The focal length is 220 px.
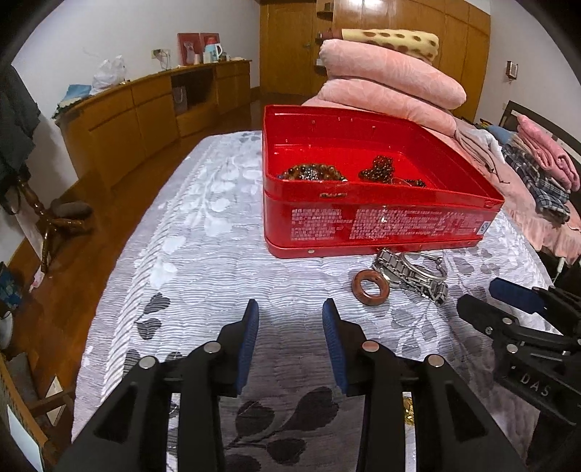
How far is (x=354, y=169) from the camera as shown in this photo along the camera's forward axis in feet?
0.933

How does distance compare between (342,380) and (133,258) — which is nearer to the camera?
(342,380)

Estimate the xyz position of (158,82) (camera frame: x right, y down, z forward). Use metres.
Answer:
(-0.924, -1.155, 1.036)

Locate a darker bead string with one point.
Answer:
[377, 169]

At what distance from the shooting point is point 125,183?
115.7 cm

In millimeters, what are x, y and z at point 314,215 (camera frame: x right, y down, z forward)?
(16, -21, 144)

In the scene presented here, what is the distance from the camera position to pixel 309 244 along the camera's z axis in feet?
0.540

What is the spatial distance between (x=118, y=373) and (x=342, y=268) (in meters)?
0.185

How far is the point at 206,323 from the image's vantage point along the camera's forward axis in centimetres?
13.4

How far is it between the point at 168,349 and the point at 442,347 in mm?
190

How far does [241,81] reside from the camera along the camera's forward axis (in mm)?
1982

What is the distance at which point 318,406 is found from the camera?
0.102 metres

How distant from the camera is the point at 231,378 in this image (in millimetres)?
66

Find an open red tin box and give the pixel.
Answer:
[377,221]

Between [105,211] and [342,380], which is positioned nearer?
[342,380]

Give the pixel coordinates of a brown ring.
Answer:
(371, 287)

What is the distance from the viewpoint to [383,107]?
73.5cm

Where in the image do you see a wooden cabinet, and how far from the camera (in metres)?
(145, 109), 1.048 metres

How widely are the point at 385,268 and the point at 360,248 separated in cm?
2.6

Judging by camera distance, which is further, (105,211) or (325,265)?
(105,211)

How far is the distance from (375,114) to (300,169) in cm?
17.9

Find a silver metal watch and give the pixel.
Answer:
[414, 275]
